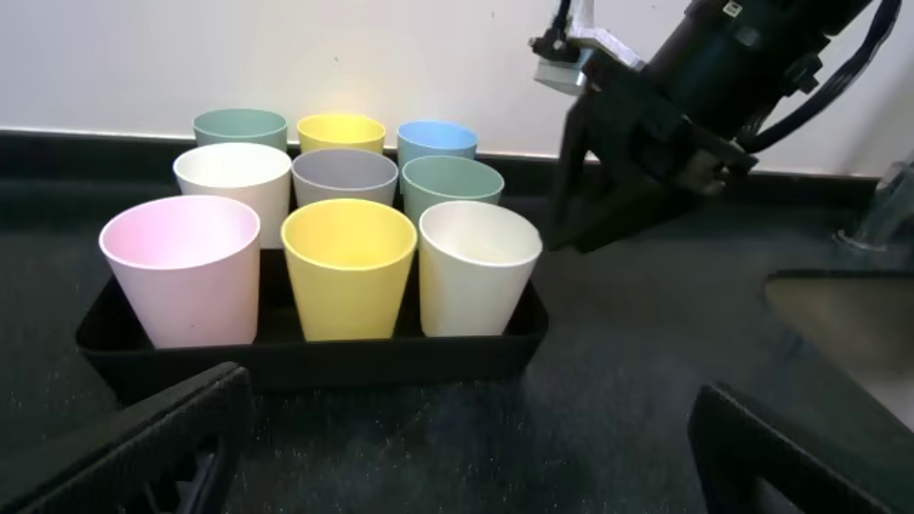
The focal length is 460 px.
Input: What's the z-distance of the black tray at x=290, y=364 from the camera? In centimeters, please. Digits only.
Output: 25.7
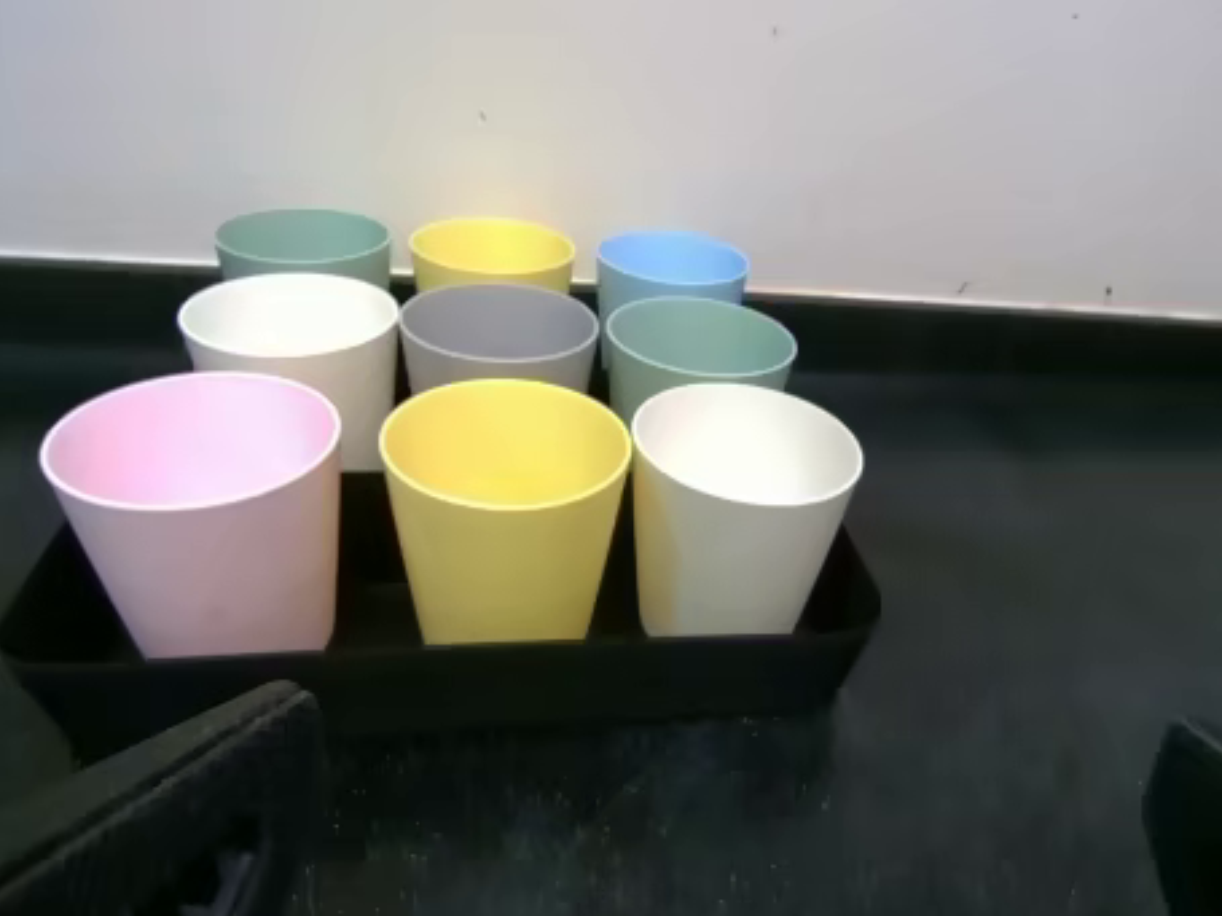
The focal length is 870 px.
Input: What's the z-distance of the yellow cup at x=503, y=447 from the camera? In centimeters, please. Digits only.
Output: 28.8
